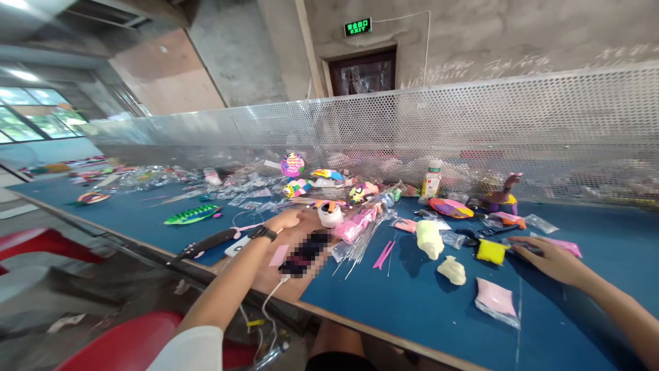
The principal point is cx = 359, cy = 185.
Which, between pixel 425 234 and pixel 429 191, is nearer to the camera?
pixel 425 234

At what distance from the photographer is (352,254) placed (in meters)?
0.435

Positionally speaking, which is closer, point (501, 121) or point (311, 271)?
point (311, 271)

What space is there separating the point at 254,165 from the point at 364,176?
0.649 metres

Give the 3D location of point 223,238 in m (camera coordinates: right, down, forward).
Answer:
(-0.423, 0.221, 0.523)

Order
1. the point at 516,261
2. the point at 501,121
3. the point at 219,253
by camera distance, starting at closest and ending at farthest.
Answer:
the point at 516,261 < the point at 219,253 < the point at 501,121

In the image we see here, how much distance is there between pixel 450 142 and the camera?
0.697 metres

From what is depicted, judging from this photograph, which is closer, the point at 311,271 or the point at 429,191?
the point at 311,271

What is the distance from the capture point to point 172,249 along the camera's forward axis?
51.5 centimetres

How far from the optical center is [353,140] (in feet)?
2.325

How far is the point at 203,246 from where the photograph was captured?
1.615 ft

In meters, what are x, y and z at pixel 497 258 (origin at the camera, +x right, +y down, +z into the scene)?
(0.321, 0.226, 0.387)

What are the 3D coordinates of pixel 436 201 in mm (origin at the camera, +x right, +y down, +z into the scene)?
(281, 81, 610)

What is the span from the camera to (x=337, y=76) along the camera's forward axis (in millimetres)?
2299

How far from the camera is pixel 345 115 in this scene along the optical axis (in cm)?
64.7

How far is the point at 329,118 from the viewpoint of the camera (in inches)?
26.26

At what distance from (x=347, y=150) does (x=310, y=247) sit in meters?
0.514

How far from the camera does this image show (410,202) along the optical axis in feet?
2.165

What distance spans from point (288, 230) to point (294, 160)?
461mm

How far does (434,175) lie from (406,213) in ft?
0.754

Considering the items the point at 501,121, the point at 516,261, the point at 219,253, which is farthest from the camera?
the point at 501,121

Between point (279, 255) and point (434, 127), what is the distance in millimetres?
788

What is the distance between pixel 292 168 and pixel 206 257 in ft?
1.748
